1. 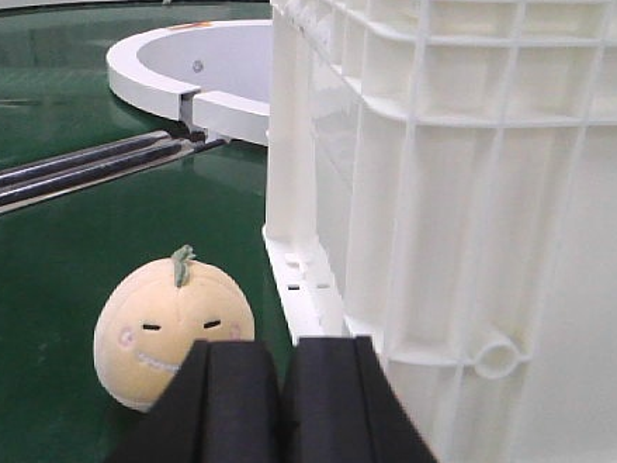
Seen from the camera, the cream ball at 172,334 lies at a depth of 321 mm.
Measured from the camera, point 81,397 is 354 mm away.
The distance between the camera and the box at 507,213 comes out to 242 mm.
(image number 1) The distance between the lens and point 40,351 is 386 mm.
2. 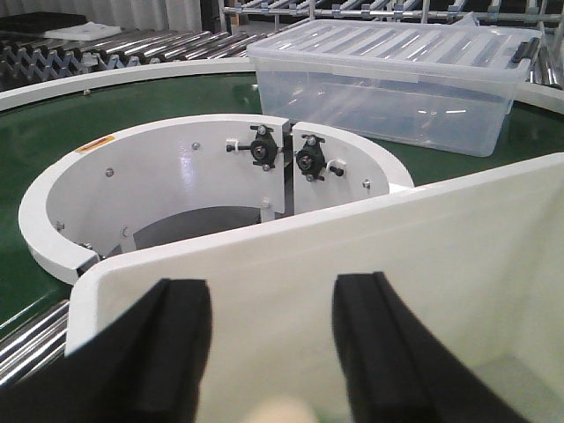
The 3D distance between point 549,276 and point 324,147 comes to 604 mm.
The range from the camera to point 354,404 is 96 mm.
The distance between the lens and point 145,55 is 2048 mm.
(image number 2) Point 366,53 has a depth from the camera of 986 mm.
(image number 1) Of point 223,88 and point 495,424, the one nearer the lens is point 495,424.
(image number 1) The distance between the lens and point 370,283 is 266 mm.
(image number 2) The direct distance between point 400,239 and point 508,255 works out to 118 mm.
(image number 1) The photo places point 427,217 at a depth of 241 mm.
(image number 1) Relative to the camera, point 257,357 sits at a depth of 103 mm.
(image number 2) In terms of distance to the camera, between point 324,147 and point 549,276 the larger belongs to point 324,147.
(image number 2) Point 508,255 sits 372 mm from the camera.
